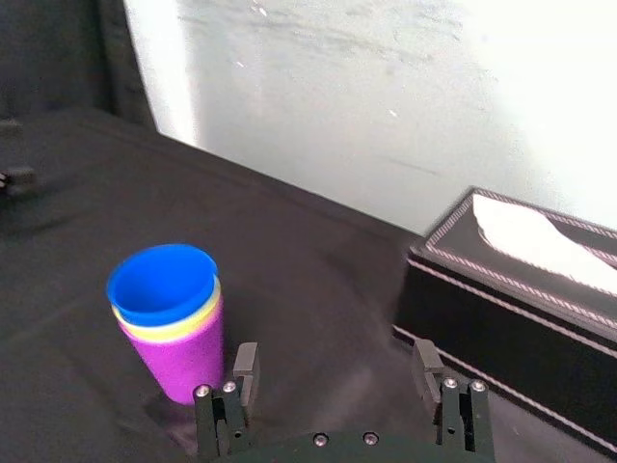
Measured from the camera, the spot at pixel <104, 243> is 43.0 centimeters away.
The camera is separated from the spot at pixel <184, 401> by 27.4 centimeters.
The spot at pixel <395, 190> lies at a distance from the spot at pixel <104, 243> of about 52.8 centimeters.
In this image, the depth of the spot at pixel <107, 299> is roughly 36.0 centimeters.
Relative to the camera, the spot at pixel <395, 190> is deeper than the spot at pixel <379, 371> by 45.6 centimeters.
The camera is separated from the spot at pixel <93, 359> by 30.6 centimeters.
